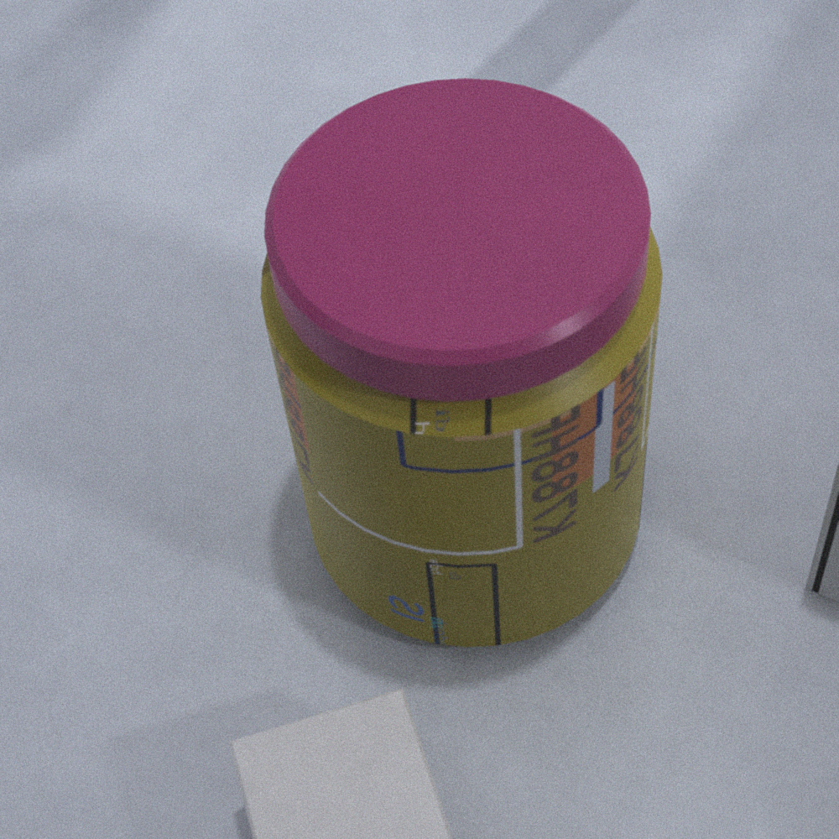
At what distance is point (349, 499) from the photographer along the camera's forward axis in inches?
13.36

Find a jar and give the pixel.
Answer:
(466,354)

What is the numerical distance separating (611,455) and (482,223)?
5.8 centimetres

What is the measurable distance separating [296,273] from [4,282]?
0.181 metres

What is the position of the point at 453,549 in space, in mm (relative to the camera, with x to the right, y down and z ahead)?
(7, 28, 339)

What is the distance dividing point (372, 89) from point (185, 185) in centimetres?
6.7

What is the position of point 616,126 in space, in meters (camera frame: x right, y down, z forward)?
(0.059, -0.087, 0.479)

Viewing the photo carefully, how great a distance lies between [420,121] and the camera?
1.073ft

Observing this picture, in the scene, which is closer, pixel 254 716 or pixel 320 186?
pixel 320 186

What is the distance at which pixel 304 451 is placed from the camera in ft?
1.128

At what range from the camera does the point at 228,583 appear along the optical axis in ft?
1.299

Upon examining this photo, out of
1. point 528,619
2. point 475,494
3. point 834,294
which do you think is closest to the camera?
point 475,494

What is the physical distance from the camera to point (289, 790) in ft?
1.079

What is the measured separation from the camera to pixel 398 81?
1.628ft

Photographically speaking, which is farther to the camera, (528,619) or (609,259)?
(528,619)

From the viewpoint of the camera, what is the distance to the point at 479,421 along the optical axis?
30.5 cm

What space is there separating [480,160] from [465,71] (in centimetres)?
18.6

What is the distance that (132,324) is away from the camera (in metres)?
0.446
